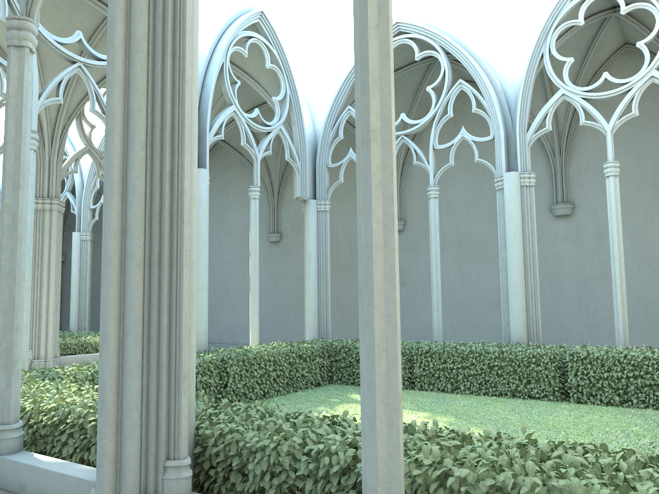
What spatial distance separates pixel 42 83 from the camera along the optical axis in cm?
1211

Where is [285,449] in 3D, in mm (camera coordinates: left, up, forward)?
(255, -1169, 3298)

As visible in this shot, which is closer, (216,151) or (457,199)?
(457,199)

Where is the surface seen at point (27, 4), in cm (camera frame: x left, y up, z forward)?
(253, 204, 478)

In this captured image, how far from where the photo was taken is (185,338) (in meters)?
3.40

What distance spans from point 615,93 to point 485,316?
6950 mm

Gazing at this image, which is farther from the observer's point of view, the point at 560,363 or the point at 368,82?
the point at 560,363

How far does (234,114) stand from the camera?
437 inches

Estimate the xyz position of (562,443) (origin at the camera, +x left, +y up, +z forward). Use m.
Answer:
(-1.26, -1.06, 3.08)

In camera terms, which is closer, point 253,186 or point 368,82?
point 368,82

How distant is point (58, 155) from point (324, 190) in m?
6.02

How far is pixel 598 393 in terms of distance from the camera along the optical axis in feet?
28.8

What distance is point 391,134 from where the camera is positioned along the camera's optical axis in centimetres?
270

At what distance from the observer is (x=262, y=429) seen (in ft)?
12.7

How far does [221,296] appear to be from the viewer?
67.4 ft

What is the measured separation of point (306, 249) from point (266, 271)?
6.66m

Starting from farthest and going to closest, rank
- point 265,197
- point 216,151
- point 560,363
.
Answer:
point 216,151 > point 265,197 > point 560,363

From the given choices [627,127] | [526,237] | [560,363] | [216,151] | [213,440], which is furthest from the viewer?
[216,151]

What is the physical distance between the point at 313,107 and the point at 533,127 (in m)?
5.81

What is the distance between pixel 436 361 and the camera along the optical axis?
1024 centimetres

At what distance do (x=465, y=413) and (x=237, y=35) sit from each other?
8187 millimetres

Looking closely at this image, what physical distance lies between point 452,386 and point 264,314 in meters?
10.2

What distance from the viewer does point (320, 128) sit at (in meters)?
13.9
